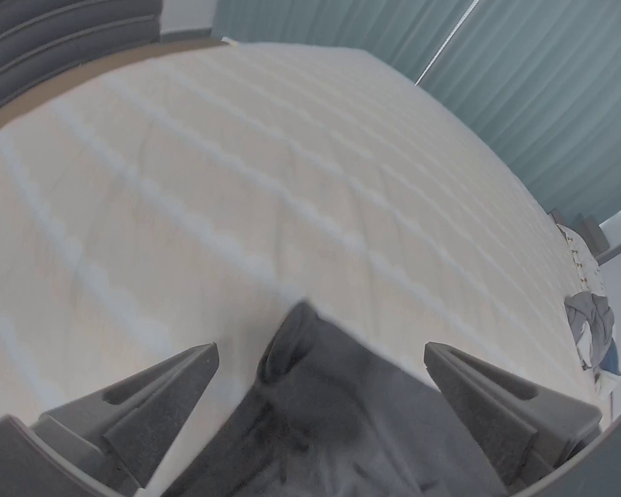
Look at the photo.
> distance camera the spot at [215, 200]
about 17.5 centimeters
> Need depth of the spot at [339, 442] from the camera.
about 11.8 centimeters
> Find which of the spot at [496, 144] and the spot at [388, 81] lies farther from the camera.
the spot at [496, 144]
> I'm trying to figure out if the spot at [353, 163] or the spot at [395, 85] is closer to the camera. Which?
the spot at [353, 163]
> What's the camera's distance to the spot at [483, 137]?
about 106.6 centimeters
